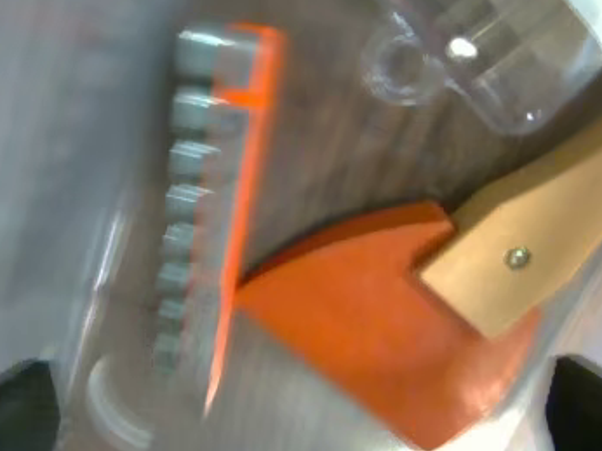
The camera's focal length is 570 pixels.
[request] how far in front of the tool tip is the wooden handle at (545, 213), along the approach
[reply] 3 in along the approach axis.
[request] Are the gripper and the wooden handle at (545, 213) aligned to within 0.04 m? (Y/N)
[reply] N
